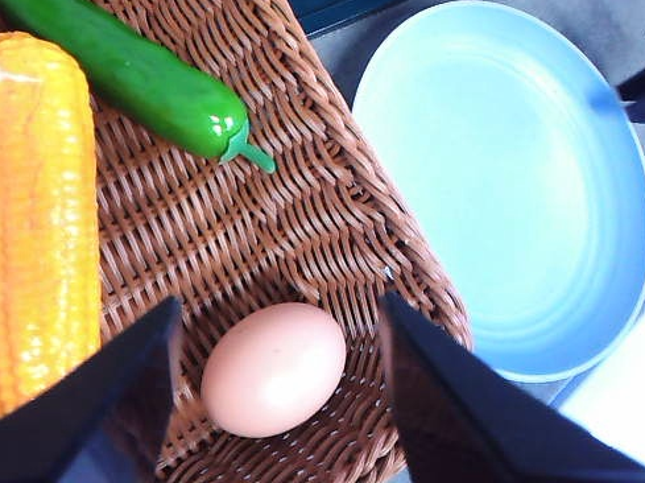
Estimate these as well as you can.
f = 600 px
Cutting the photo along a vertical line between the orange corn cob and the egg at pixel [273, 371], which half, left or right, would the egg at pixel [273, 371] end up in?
Right
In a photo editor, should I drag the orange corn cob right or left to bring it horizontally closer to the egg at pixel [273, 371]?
Right
